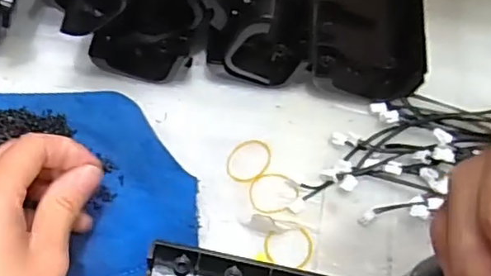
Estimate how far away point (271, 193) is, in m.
0.369
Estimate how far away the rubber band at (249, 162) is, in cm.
38.0
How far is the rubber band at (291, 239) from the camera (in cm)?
35.8
